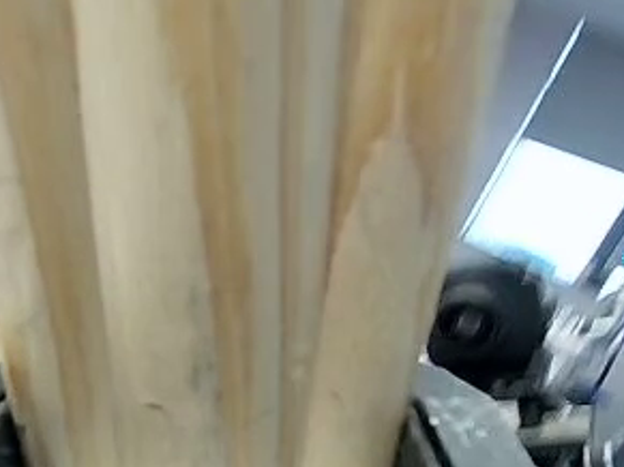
What's the straight distance from the spot at (x=316, y=401) over to the spot at (x=43, y=281) (centimetres)? No need to be exact. Digits only. 3
What's the straight distance from the spot at (x=69, y=431) over to the spot at (x=86, y=343) (centimetres)? No need to be exact. Digits only. 1
What's the straight distance from the spot at (x=140, y=333) over to the spot at (x=389, y=416) (centimetres)? No need to be exact. Digits only. 3
Estimate depth: the spot at (x=43, y=281). Give it in centimetres. No need to be exact. Digits only. 6
